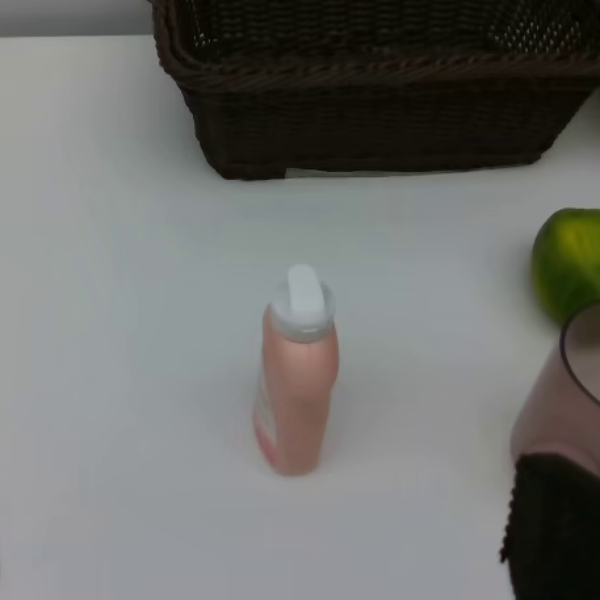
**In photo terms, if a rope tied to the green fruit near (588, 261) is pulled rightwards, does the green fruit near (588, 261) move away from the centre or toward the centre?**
away from the centre

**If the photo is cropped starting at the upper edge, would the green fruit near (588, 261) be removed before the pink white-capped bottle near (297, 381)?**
yes

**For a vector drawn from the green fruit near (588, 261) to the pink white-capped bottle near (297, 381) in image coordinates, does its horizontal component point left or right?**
left

